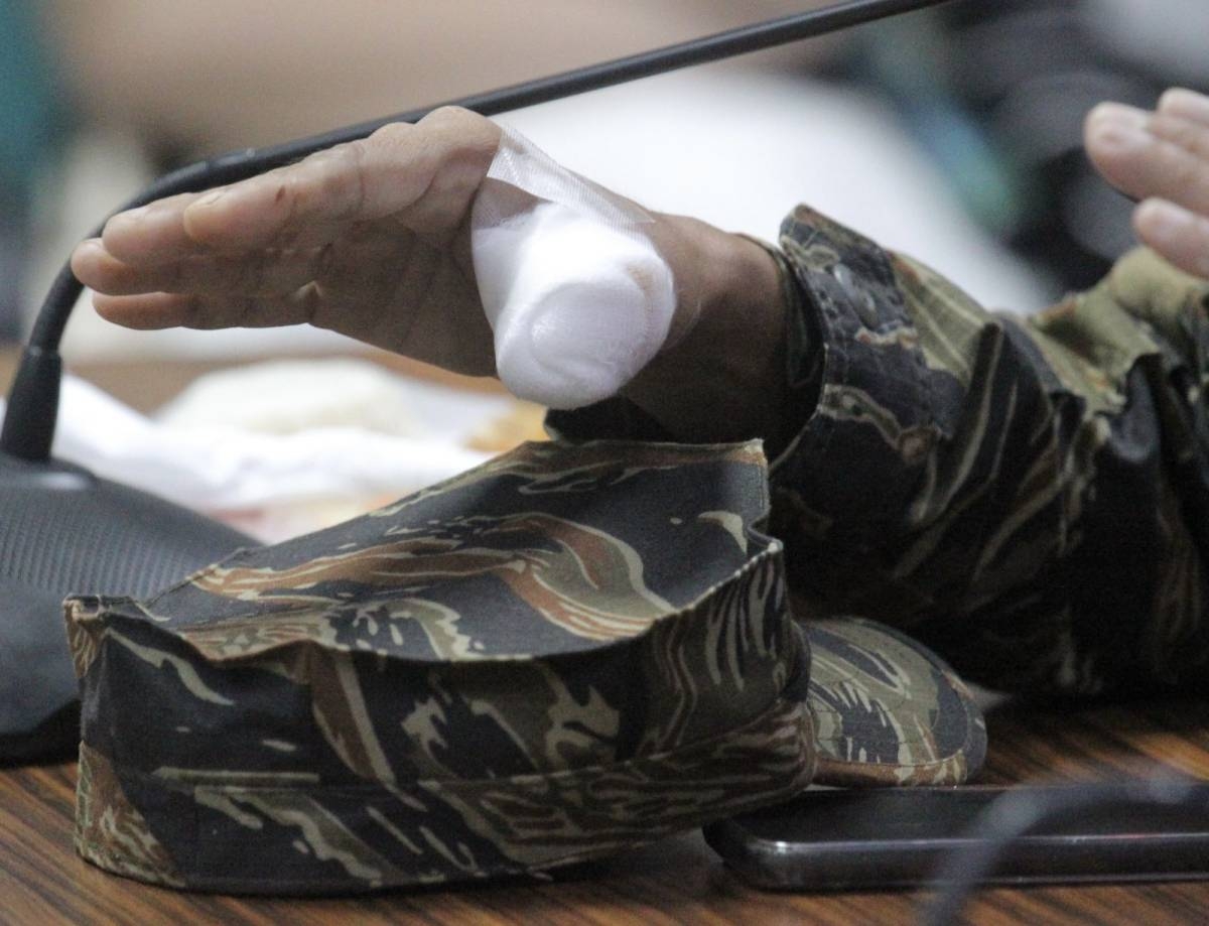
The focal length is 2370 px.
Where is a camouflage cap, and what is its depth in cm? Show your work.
Position in the image: (489, 681)
Edges: (83, 746), (924, 652)
Apparent size = sqrt((924 - 83)^2 + (746 - 652)^2) = 846 px
Actual size ≈ 21.4 cm
Distance from the camera = focal length * actual size / apparent size = 2370 * 21.4 / 846 = 60.0 cm
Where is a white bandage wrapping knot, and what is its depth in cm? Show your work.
Position in the image: (564, 279)
Edges: (509, 129), (609, 395)
Apparent size = sqrt((609 - 509)^2 + (395 - 129)^2) = 284 px
Actual size ≈ 7.9 cm
Distance from the camera = focal length * actual size / apparent size = 2370 * 7.9 / 284 = 65.9 cm
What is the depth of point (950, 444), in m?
0.768
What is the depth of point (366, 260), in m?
0.692
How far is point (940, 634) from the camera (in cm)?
80.9
